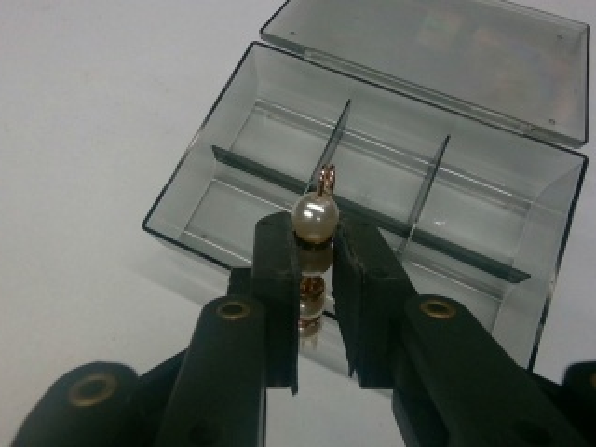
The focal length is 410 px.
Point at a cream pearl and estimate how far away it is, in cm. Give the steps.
Location: (313, 213)
Edge pixels: (314, 192), (314, 243)
Size in pixels = 243 - 192 = 51 px
Actual size: about 1.3 cm
Depth = focal length * actual size / size in pixels = 410 * 1.3 / 51 = 10.5 cm
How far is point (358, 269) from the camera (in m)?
0.082
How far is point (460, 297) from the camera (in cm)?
21.7
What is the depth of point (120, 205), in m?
0.248
